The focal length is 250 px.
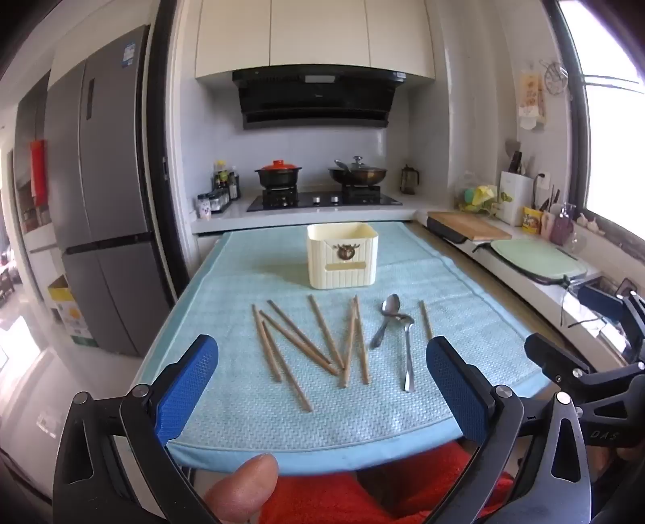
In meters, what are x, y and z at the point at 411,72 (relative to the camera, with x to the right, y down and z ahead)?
(0.483, -1.030, 0.954)

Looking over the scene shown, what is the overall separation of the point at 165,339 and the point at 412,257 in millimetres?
718

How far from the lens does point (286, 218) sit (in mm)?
1037

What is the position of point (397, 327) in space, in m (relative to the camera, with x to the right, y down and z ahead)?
(0.150, 0.119, 0.463)

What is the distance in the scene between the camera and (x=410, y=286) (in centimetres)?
60.0

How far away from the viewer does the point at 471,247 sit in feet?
2.30

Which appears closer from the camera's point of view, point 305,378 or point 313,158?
point 305,378

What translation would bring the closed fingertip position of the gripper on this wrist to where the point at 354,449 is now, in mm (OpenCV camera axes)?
(43, 197, 122)

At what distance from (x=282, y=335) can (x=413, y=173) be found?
1.38 meters

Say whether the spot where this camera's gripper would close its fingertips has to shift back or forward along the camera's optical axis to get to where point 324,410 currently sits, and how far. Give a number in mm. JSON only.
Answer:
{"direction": "forward", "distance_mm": 171}

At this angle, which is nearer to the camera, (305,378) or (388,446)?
(388,446)

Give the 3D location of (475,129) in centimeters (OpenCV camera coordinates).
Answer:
(83.6, -73.9, 100.3)

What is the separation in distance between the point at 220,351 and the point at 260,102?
1.31m

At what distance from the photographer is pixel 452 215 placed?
0.94 meters

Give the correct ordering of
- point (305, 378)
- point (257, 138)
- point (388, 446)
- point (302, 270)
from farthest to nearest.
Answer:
point (257, 138) → point (302, 270) → point (305, 378) → point (388, 446)

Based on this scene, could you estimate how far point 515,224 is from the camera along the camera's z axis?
35.57 inches

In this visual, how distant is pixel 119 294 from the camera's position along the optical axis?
3.371ft

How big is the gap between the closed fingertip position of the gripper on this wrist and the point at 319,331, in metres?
0.34

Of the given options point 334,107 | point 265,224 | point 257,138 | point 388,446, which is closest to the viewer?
point 388,446

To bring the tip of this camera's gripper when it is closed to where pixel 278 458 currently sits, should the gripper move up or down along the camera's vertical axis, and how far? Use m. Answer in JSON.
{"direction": "down", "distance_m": 0.204}

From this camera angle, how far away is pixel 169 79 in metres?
0.64

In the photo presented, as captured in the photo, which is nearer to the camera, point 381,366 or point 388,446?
point 388,446

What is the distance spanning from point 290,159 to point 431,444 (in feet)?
5.12

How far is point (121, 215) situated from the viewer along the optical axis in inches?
34.20

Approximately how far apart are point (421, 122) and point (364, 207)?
756 millimetres

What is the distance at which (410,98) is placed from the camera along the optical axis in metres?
1.30

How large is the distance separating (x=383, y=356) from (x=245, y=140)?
4.842 ft
